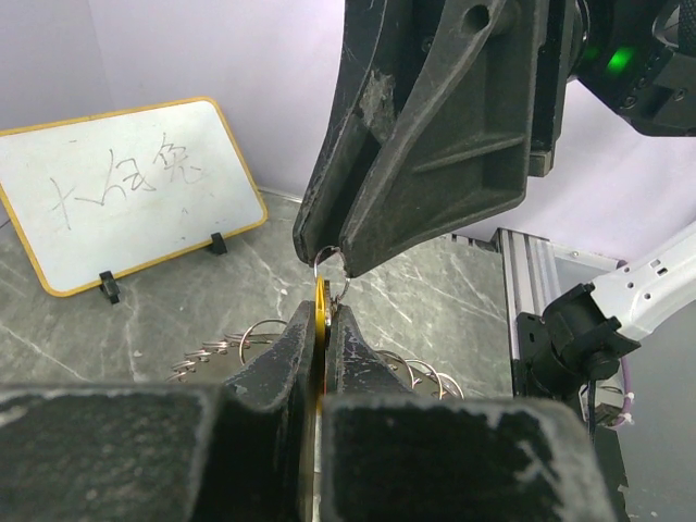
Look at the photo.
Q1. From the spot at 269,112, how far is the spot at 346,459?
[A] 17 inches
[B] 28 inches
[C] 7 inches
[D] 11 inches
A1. B

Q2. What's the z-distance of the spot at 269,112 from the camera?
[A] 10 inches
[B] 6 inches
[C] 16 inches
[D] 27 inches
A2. D

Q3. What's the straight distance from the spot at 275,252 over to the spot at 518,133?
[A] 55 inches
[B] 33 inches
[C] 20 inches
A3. C

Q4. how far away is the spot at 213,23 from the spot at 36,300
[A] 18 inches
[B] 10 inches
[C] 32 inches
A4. A

